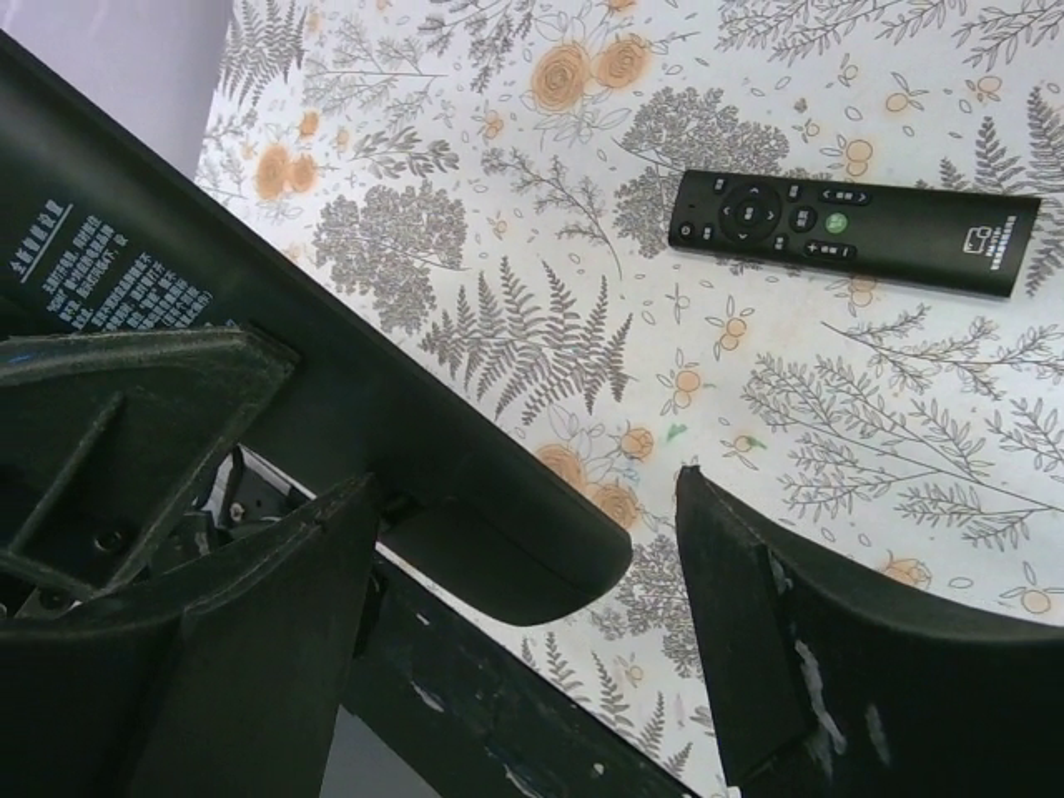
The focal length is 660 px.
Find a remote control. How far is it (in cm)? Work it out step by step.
Location: (948, 240)
Endpoints: (671, 219), (1024, 247)
Size in the image = √((1024 − 671)² + (247 − 219)²) = 354 px
Physical size ≈ 14.8 cm
Depth = focal length × physical size ÷ size in the image = 660 × 14.8 ÷ 354 = 27.6 cm
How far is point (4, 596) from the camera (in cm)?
15.0
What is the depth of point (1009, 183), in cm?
26.5
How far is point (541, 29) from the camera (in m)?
0.392
